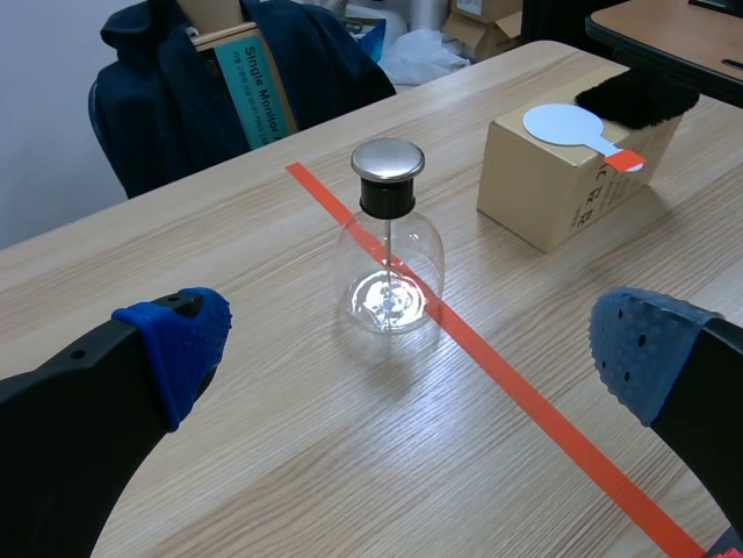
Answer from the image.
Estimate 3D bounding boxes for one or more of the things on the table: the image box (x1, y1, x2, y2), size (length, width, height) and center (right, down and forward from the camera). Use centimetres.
- clear glass jar: [334, 138, 445, 335], [8.3, 5.6, 15.3], [1.2, -1.9, 34.9] cm

